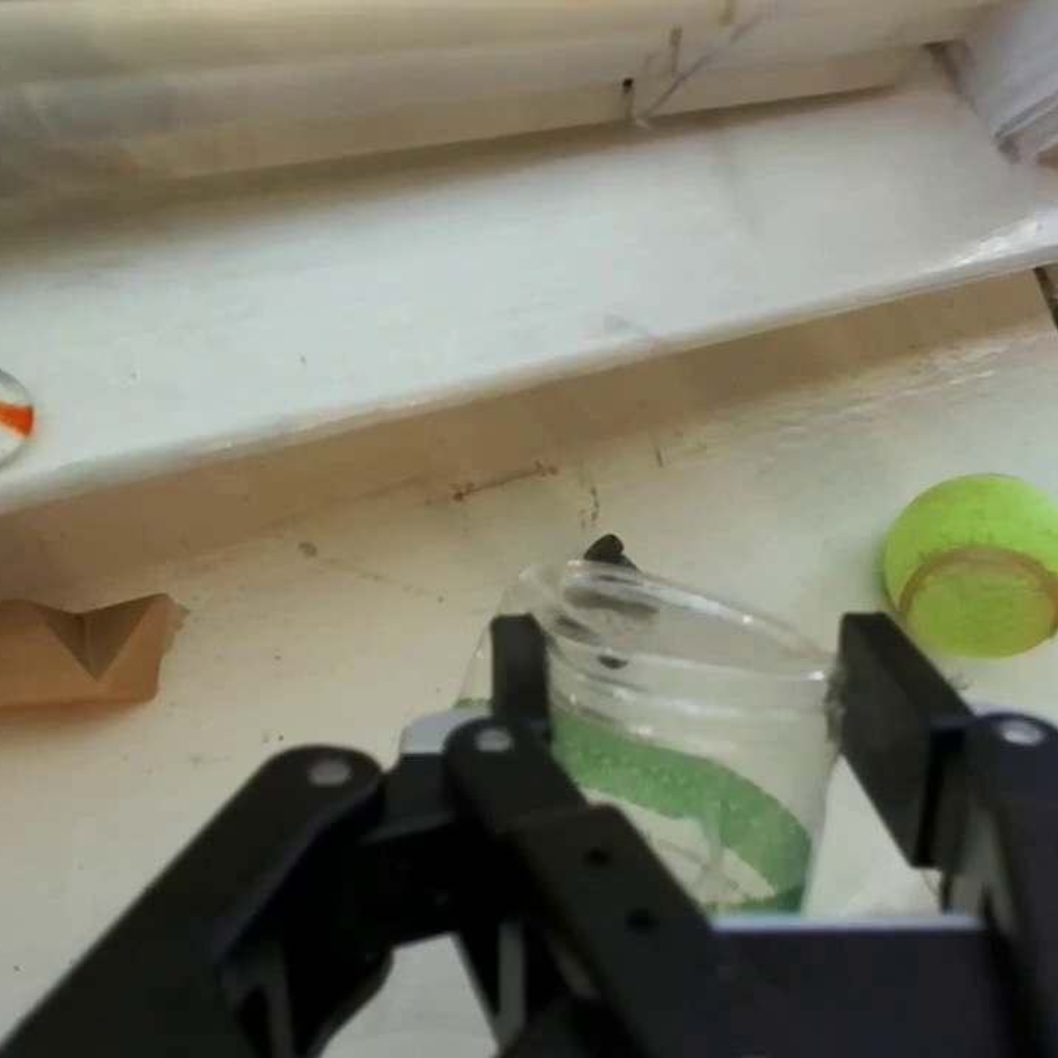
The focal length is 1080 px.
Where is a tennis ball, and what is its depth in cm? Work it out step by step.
Position in the image: (982, 563)
Opposite edges: (985, 475), (985, 656)
Apparent span = 656 - 475 = 181 px
Actual span ≈ 5.9 cm
Depth = focal length · actual span / apparent span = 1080 · 5.9 / 181 = 35.2 cm
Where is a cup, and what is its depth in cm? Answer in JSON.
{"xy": [688, 681], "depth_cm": 16.6}
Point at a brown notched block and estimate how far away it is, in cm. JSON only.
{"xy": [8, 656], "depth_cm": 22.6}
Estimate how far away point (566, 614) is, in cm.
18.0
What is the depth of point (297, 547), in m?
0.28
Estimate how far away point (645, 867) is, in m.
0.10
